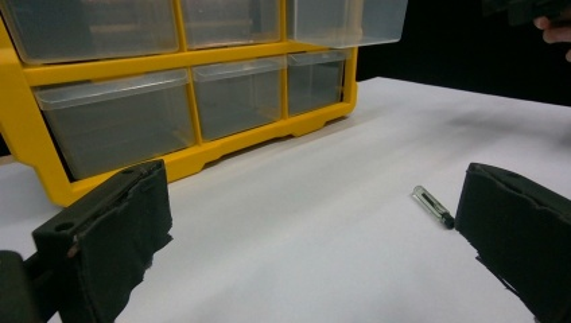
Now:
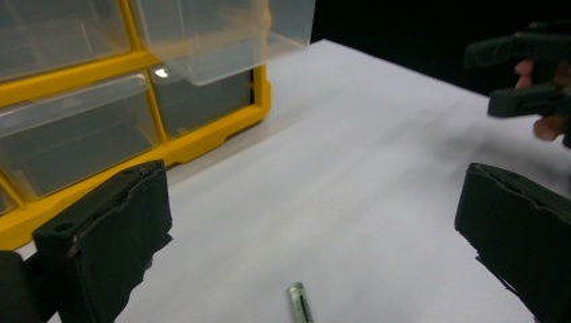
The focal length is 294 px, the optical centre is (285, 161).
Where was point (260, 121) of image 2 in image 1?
[347, 117]
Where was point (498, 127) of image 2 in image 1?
[557, 117]
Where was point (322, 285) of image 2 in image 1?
[437, 194]
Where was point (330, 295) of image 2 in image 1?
[446, 198]
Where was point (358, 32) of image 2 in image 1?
[406, 73]
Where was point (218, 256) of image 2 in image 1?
[346, 179]
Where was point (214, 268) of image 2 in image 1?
[345, 185]
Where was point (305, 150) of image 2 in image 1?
[390, 130]
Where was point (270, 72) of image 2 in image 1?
hidden
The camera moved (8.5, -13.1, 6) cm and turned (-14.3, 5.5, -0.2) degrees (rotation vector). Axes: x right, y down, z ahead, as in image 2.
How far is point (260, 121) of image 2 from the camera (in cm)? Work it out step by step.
In image 1: (347, 117)
Lens distortion: small
With the camera's turn undone = (347, 117) rotated by (14.3, -5.5, 0.2) degrees = (322, 39)
Shift in y = 39 − 121 = -82 px
Pixels from centre = 39 − 161 = -122 px
Depth = (focal length × move down − pixels from centre × move ahead) ÷ shift = (294 × (-13.1) − (-122) × 6) ÷ (-82) = (-3851.4 − (-732)) ÷ (-82) = -3119.4 ÷ (-82) = 38.0 cm
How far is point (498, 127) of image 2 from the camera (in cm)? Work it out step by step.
In image 1: (557, 117)
Lens distortion: small
With the camera's turn undone = (557, 117) rotated by (14.3, -5.5, 0.2) degrees = (525, 45)
Shift in y = 45 − 127 = -82 px
Pixels from centre = 45 − 161 = -116 px
Depth = (focal length × move down − pixels from centre × move ahead) ÷ shift = (294 × (-13.1) − (-116) × 6) ÷ (-82) = (-3851.4 − (-696)) ÷ (-82) = -3155.4 ÷ (-82) = 38.5 cm
